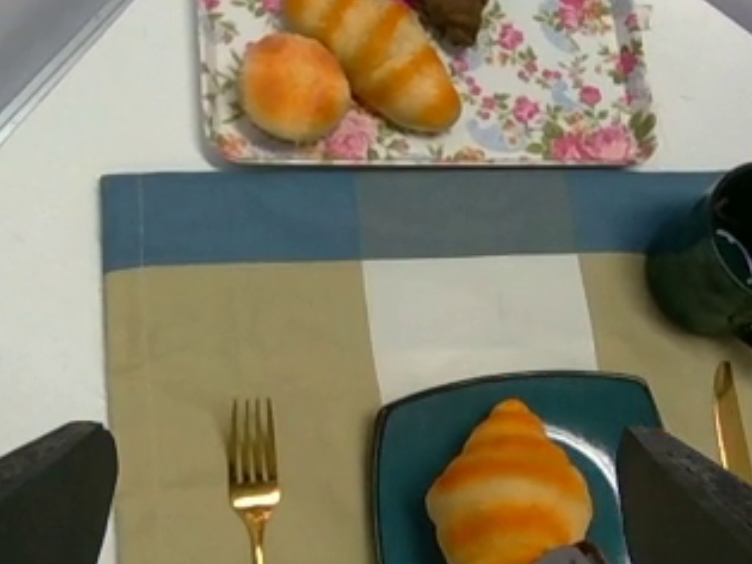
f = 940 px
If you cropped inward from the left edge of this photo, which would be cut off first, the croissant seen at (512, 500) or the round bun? The round bun.
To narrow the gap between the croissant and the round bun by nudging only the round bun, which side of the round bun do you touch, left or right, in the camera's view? Left.
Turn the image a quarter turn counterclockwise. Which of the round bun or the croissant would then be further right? The croissant.
